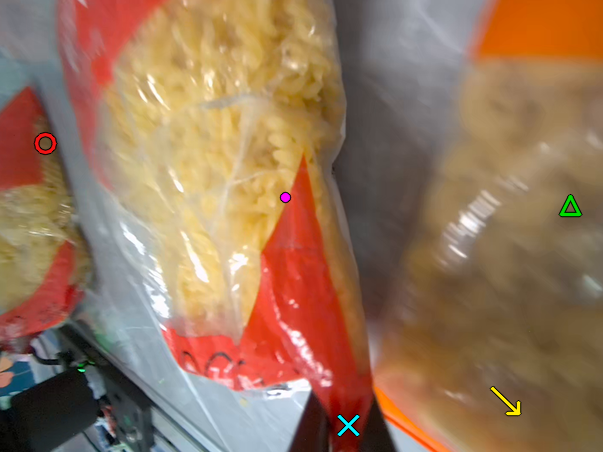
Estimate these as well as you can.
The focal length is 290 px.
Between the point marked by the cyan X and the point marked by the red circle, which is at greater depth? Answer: the point marked by the red circle
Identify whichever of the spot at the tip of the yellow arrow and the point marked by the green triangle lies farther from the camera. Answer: the spot at the tip of the yellow arrow
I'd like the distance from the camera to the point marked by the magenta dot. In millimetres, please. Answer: ~78 mm
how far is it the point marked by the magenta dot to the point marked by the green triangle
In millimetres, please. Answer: ~67 mm
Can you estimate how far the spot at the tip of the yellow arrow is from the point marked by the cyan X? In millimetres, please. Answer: ~51 mm
